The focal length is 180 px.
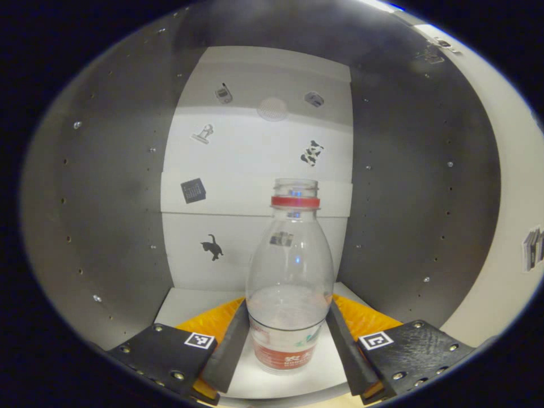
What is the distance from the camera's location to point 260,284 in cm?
10.1

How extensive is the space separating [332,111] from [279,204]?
33.4 cm

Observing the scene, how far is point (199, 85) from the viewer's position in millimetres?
268

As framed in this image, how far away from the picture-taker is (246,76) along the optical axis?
28.6 centimetres

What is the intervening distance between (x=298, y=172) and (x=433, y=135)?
0.23m

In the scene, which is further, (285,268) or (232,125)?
(232,125)

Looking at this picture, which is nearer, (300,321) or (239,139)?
(300,321)

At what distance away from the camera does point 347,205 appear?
33.0 centimetres

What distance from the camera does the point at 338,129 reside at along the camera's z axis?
1.062 feet

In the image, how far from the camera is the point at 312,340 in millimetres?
99

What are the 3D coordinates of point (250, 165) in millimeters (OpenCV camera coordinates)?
(-36, -72, 296)

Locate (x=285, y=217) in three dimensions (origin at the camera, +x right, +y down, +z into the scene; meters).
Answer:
(0.008, 0.009, 0.103)

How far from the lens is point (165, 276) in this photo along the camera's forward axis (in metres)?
0.27

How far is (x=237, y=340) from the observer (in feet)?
0.27

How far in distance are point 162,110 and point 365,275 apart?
0.47 m

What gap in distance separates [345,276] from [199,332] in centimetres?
32.2

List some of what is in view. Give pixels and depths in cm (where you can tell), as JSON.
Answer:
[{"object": "bottle", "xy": [289, 283], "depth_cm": 9.4}, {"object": "cabinet", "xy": [96, 187]}]

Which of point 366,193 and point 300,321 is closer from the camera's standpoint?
point 300,321
